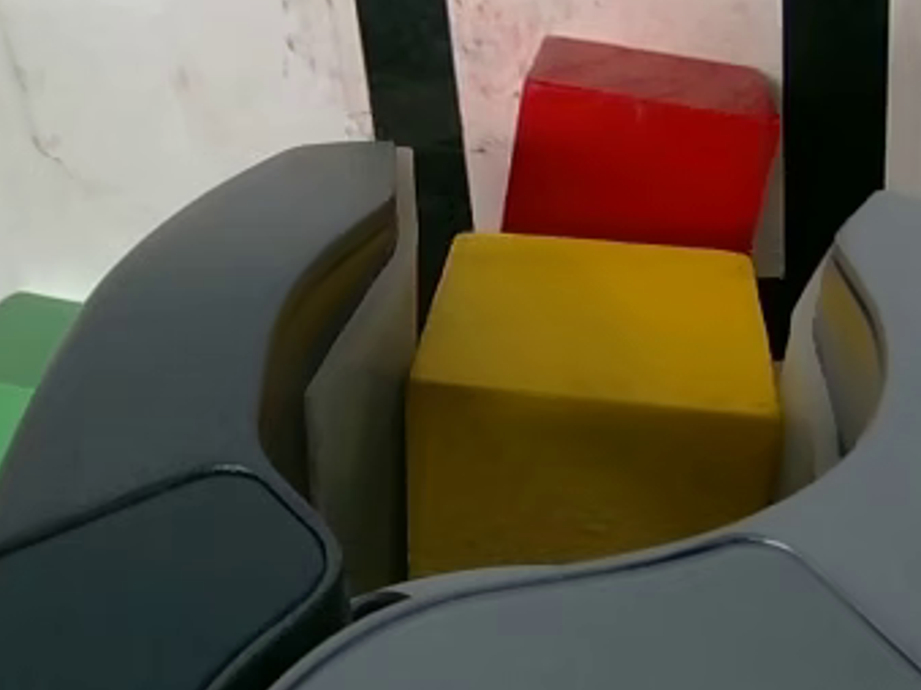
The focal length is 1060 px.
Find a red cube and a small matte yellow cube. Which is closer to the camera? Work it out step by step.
Red cube: pixel (639, 145), depth ≈ 16.5 cm
Small matte yellow cube: pixel (536, 444), depth ≈ 11.2 cm
Compare the depths: 11.2 < 16.5
Closer to the camera: small matte yellow cube
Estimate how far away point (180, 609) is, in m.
0.067
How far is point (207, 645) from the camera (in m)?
0.065
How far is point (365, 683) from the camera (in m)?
0.060
